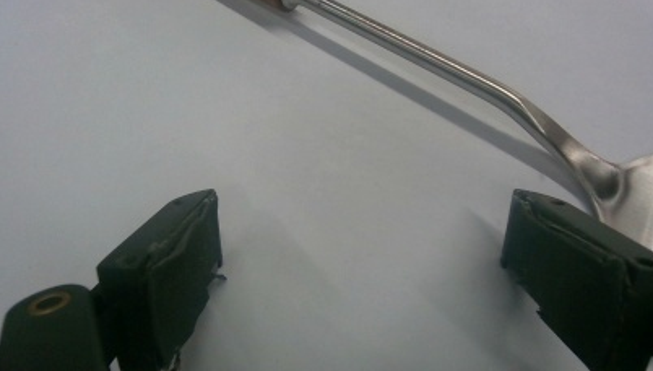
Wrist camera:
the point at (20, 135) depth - 13.0 cm.
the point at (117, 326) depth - 6.3 cm.
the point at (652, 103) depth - 14.0 cm.
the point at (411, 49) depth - 14.2 cm.
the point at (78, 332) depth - 5.3 cm.
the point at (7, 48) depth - 15.0 cm.
